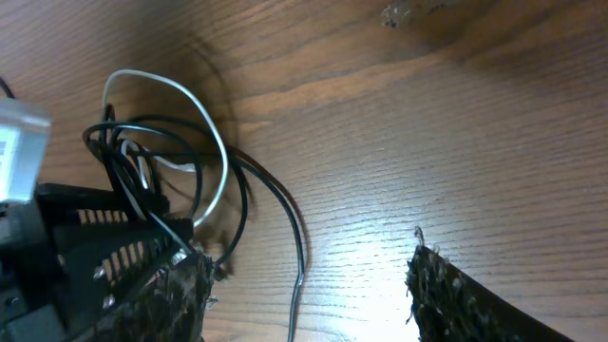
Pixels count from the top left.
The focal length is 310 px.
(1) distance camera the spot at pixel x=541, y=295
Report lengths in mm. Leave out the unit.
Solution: 191
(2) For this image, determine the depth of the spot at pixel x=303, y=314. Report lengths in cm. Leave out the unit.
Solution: 25.9
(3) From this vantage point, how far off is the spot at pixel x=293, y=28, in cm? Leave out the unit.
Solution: 22.5
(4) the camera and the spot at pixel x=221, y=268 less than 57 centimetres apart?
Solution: yes
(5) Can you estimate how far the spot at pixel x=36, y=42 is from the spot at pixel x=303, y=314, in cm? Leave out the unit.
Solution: 39.8
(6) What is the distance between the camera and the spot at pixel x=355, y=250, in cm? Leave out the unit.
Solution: 23.3
